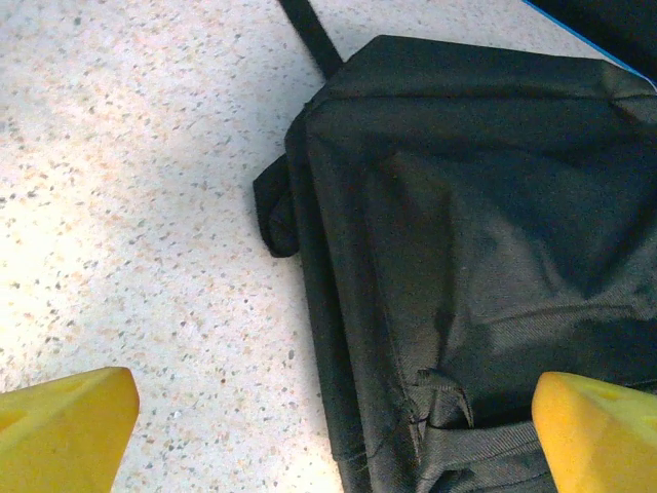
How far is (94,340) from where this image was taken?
0.654 ft

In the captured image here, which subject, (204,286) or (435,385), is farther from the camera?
(204,286)

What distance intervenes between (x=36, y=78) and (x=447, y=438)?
28.4 centimetres

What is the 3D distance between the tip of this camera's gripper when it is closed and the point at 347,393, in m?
0.129

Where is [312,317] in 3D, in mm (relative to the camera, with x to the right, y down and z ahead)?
(-9, 41, 227)

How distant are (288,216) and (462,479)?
0.173 m

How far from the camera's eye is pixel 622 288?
0.731 feet

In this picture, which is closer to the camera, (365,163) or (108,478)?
(108,478)

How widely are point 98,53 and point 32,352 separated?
0.170 metres

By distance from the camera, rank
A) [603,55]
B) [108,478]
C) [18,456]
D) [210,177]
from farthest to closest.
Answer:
1. [603,55]
2. [210,177]
3. [108,478]
4. [18,456]

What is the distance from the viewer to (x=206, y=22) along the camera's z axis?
266mm

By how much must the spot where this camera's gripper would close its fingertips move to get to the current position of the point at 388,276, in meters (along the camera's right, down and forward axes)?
(0.030, -0.018, 0.116)

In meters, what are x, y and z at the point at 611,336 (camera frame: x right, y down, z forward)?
(0.162, 0.052, 0.226)

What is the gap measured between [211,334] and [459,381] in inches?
5.24

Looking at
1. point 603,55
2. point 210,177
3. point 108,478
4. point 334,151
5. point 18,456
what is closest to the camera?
point 18,456

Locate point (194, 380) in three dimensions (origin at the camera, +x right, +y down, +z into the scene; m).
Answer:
(-0.072, 0.072, 0.213)

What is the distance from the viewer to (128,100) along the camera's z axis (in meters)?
0.234

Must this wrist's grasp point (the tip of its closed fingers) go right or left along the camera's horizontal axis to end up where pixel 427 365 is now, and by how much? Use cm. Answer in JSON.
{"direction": "right", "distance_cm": 4.8}

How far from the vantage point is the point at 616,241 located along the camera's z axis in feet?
0.765

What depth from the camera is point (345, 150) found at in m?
0.218

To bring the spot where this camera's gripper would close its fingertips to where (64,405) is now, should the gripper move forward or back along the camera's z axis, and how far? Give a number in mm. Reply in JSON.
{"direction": "back", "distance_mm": 21}

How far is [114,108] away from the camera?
230 mm

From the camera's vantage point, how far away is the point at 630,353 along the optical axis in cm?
22.6

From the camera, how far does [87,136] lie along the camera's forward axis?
0.220m

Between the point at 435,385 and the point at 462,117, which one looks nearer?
the point at 435,385

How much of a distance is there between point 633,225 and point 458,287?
13.8cm

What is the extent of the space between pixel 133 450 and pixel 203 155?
0.165m
